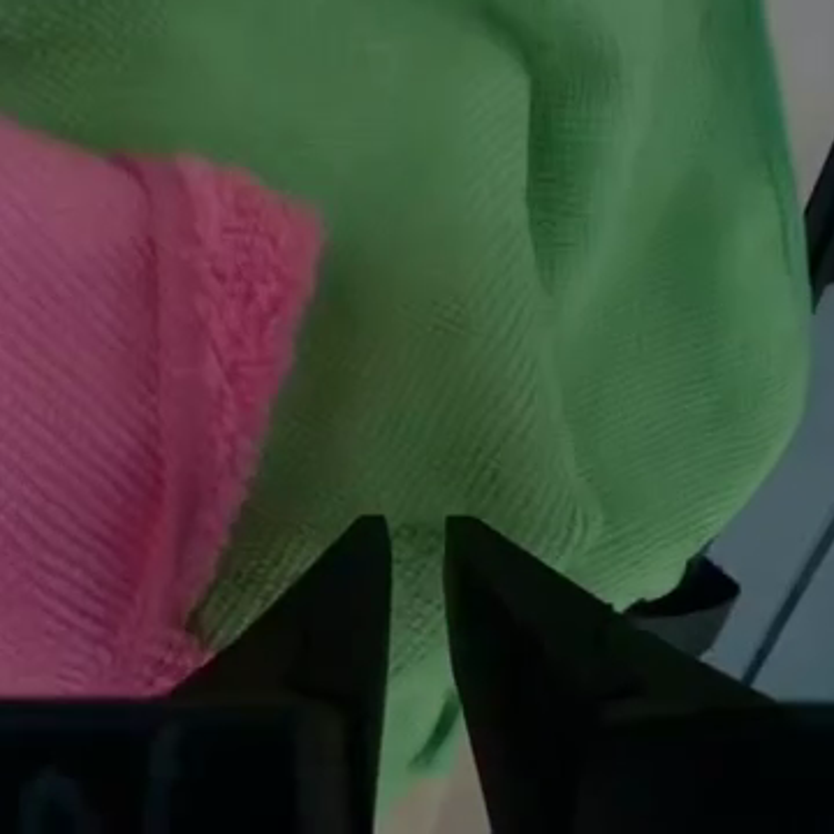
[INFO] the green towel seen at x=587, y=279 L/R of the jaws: Right
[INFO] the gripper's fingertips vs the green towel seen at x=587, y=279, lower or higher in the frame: Lower
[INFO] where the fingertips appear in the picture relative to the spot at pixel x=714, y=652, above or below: Above
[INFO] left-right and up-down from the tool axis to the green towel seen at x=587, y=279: Right: 3.5 centimetres and up: 3.2 centimetres
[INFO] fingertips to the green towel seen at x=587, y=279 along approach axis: 5.3 centimetres
